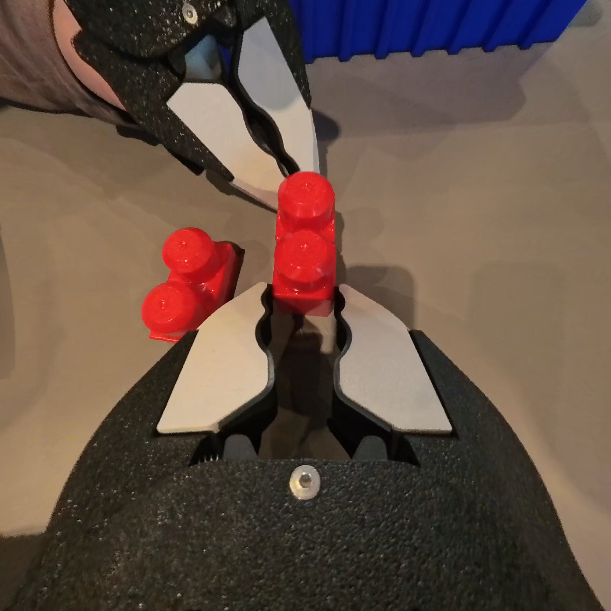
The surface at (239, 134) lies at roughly 5.2 in from the camera.
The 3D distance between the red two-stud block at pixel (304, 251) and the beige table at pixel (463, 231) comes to 5.2 in.
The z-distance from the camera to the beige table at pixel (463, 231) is 7.0 in.
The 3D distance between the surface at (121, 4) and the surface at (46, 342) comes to 6.8 in.
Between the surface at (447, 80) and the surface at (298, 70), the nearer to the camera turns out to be the surface at (298, 70).
